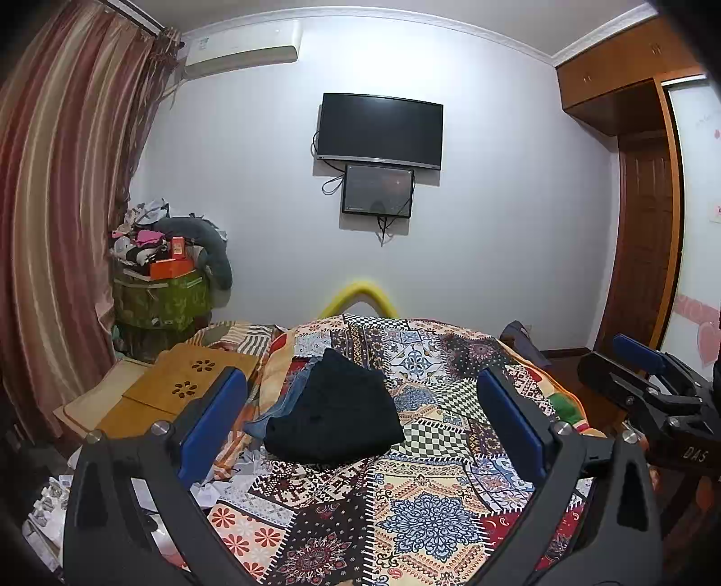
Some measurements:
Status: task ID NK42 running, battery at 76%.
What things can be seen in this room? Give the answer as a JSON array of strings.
["striped curtain", "air conditioner", "two wall-mounted screens", "patterned bed cover", "folded dark clothing", "green storage container", "pile of assorted items", "brown flat item with flower-shaped cutouts", "wooden cabinet", "wooden door", "robot grippers"]
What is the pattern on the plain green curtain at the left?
It isn't plain green; it has reddish and beige stripes.
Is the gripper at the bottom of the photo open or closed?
The gripper is open.
Which sits in front relative to the camera, the wooden lap tray at pixel (180,382) or the green bin at pixel (162,302)? Answer in JSON.
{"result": "wooden lap tray"}
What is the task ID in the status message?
The task ID is NK42.
